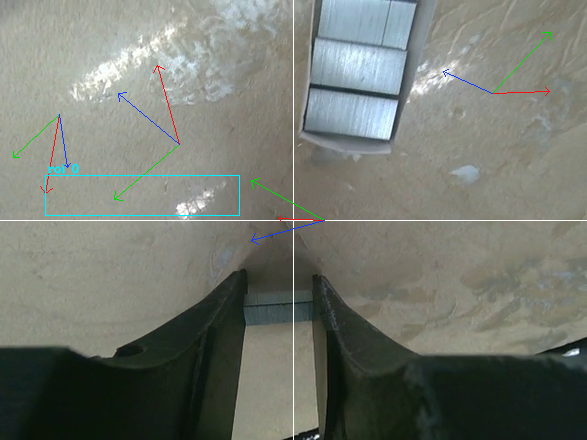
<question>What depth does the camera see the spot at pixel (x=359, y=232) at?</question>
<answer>Somewhere near 14.0 cm.</answer>
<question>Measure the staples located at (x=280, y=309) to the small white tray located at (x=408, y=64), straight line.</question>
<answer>Best guess: 10.2 cm.</answer>
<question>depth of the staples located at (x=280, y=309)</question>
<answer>It's roughly 14.9 cm from the lens.</answer>
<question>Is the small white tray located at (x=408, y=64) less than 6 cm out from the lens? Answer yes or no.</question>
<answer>no</answer>
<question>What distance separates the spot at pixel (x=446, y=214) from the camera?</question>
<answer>Somewhere near 13.7 cm.</answer>
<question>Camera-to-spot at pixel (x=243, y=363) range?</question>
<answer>The camera is 17.6 cm from the spot at pixel (x=243, y=363).</answer>
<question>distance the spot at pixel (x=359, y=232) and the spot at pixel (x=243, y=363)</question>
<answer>~9.1 cm</answer>
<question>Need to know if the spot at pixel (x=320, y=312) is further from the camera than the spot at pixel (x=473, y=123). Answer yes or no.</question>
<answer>no</answer>
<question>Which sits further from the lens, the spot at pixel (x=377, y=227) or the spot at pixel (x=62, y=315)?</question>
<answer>The spot at pixel (x=62, y=315), by depth.</answer>
